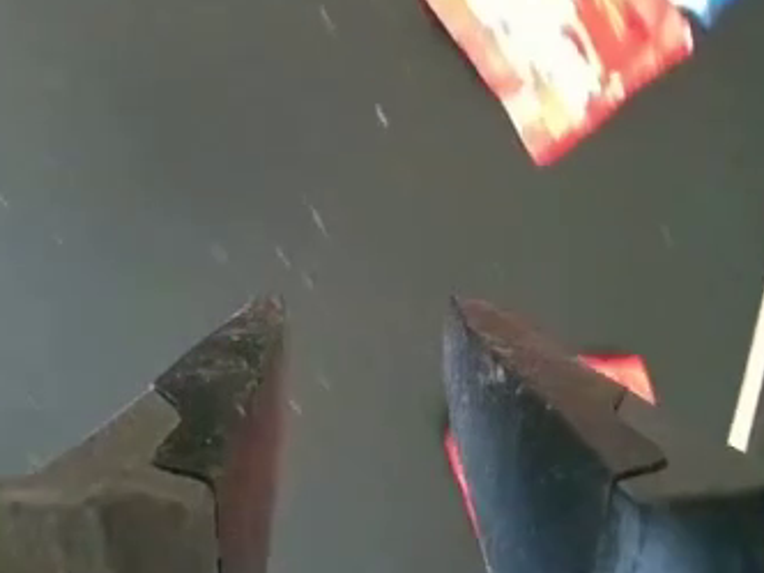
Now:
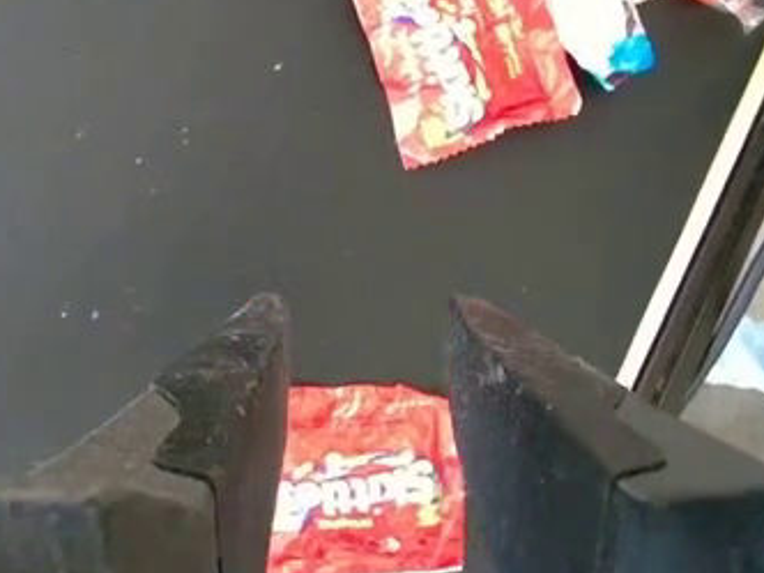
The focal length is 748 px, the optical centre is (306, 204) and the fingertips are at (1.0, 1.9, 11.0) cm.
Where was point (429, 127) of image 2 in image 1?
[550, 117]
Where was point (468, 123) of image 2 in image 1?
[586, 97]
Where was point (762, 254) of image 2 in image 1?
out of view
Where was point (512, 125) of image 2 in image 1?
[630, 85]
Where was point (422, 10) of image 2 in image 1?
out of view
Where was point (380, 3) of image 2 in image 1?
[465, 2]
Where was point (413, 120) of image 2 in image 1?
[532, 114]
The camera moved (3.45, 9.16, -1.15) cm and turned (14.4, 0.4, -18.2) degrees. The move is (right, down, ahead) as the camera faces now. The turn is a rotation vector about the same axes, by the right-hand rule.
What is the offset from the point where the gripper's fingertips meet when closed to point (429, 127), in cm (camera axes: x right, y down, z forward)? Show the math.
In image 1: (550, 117)
Lens distortion: small
Without the rotation = (550, 117) rotated by (-14.4, -0.4, 18.2) degrees = (533, 384)
Disparity in y = 384 − 127 = 257 px
Pixels from centre = 384 − 204 = 180 px
Depth = (focal length × move down − pixels from centre × move ahead) / disparity = (748 × 9.16 − 180 × (-1.15)) / 257 = (6851.68 − (-207)) / 257 = 7058.68 / 257 = 27.5 cm
Right of the camera = (x − centre x) × depth / focal length = (429 − 306) × 27.5 / 748 = 4.5 cm
Down from the camera = (y − centre y) × depth / focal length = (127 − 204) × 27.5 / 748 = -2.8 cm
Offset = (right, down, depth) − fingertips = (4.5, -2.8, 27.5) − (1.0, 1.9, 11.0) = (3.5, -4.7, 16.5) cm
Is that point where the fingertips would close? no
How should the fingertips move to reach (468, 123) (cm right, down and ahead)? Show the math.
In image 1: (586, 97)
Lens distortion: small
Without the rotation = (586, 97) rotated by (-14.4, -0.4, 18.2) degrees = (573, 376)
Disparity in y = 376 − 123 = 253 px
Pixels from centre = 376 − 204 = 172 px
Depth = (focal length × move down − pixels from centre × move ahead) / disparity = (748 × 9.16 − 172 × (-1.15)) / 253 = (6851.68 − (-197.8)) / 253 = 7049.48 / 253 = 27.9 cm
Right of the camera = (x − centre x) × depth / focal length = (468 − 306) × 27.9 / 748 = 6.0 cm
Down from the camera = (y − centre y) × depth / focal length = (123 − 204) × 27.9 / 748 = -3.0 cm
Offset = (right, down, depth) − fingertips = (6.0, -3.0, 27.9) − (1.0, 1.9, 11.0) = (5.0, -4.9, 16.9) cm
Is that point where the fingertips would close? no
